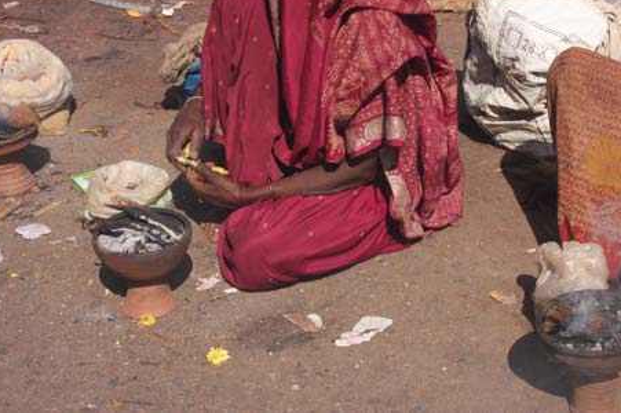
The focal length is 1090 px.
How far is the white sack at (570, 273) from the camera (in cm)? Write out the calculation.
Opposite edges: (536, 278), (608, 278)
Physical size ≈ 22.7 cm
Size in pixels = 608 − 536 = 72 px
Depth = focal length × physical size / size in pixels = 1090 × 22.7 / 72 = 343.7 cm
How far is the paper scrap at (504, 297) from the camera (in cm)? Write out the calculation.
Opposite edges: (488, 293), (516, 300)
Physical size ≈ 10.1 cm
Size in pixels = √((516 − 488)² + (300 − 293)²) = 29 px
Depth = focal length × physical size / size in pixels = 1090 × 10.1 / 29 = 379.6 cm
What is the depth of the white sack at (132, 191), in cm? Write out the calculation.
Opposite edges: (83, 197), (169, 174)
Physical size ≈ 31.3 cm
Size in pixels = √((169 − 83)² + (197 − 174)²) = 89 px
Depth = focal length × physical size / size in pixels = 1090 × 31.3 / 89 = 383.3 cm
